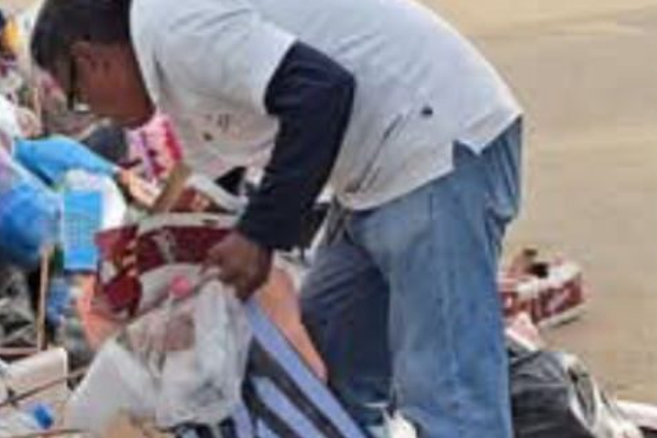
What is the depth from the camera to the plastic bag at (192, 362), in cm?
343.8
